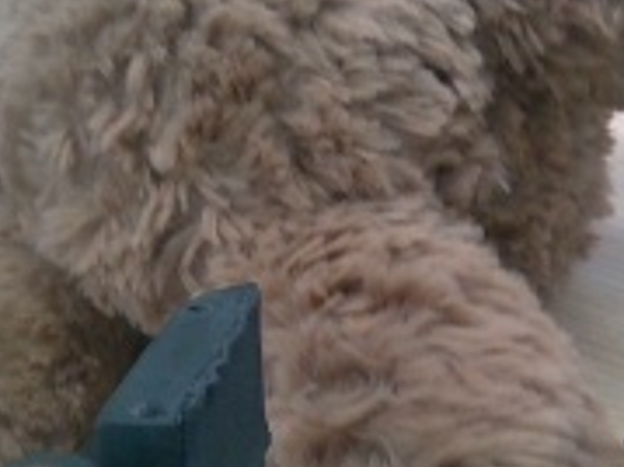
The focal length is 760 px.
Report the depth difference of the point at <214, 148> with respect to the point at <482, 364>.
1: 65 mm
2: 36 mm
2
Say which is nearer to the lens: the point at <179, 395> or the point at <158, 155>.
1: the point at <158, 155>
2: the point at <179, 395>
2
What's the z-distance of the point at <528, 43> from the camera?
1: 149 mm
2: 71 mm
1
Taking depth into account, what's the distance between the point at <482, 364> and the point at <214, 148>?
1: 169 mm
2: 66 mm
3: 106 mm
2
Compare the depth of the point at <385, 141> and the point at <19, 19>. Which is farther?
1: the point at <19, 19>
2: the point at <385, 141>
1
